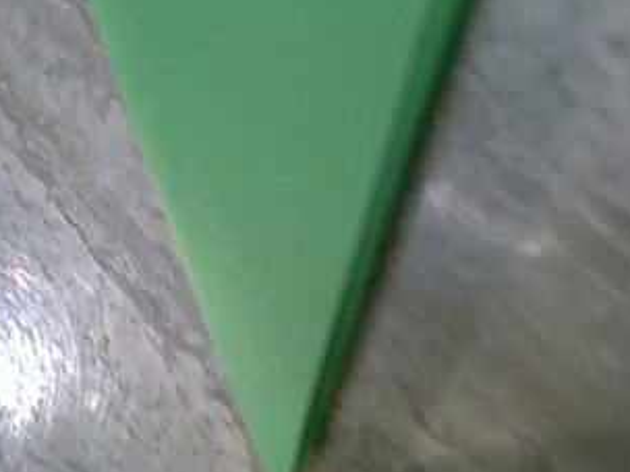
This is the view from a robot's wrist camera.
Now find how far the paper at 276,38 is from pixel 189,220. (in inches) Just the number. 1.0
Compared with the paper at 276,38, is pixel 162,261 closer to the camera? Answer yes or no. No.
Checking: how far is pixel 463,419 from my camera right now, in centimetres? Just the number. 8.0
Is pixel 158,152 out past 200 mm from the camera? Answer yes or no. No.
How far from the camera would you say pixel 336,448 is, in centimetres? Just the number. 9.1
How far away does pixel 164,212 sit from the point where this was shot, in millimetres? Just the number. 99
